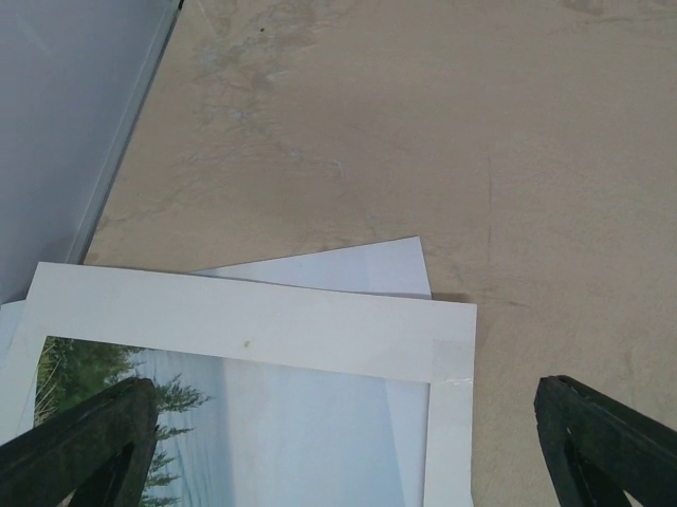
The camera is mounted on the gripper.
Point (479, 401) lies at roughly 24.3 centimeters from the camera.
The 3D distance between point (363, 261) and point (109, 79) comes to 27.0 centimeters.
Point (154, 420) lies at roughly 9.6 centimeters from the camera.
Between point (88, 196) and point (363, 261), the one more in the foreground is point (363, 261).
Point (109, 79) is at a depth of 34.6 centimeters.
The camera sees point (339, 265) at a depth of 27.3 centimeters.
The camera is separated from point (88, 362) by 26.6 centimeters.
